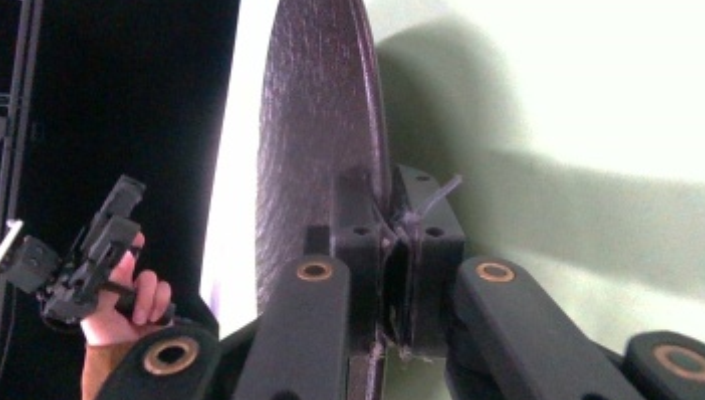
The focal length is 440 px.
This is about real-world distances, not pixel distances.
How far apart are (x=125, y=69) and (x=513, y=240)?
3.801 feet

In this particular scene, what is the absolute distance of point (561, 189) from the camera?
0.379 feet

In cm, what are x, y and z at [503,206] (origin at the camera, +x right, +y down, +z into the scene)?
(4.5, 0.2, 13.2)

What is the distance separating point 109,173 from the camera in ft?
3.490

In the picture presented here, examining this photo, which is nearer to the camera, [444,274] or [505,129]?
[444,274]

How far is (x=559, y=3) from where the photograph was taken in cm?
12.0

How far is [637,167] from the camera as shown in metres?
0.099

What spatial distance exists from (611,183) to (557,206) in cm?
1.5

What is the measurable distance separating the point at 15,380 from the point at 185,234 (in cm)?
51.4

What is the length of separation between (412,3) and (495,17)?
5.5 cm

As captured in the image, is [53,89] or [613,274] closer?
[613,274]

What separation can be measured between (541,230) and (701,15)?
0.058 m

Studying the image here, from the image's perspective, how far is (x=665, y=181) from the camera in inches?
3.69

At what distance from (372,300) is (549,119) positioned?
0.075 metres

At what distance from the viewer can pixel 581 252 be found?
0.359 feet

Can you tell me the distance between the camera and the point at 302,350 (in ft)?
0.185

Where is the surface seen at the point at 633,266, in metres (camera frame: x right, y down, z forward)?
(0.062, 0.015, 0.098)

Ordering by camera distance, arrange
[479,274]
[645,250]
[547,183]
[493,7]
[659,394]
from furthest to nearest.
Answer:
[493,7] → [547,183] → [645,250] → [479,274] → [659,394]

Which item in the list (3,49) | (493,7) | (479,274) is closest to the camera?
(479,274)

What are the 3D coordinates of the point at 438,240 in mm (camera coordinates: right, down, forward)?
(15, 7, 79)

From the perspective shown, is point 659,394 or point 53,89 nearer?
point 659,394

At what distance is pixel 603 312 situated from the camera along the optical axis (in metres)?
0.103

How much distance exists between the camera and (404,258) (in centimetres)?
8.5
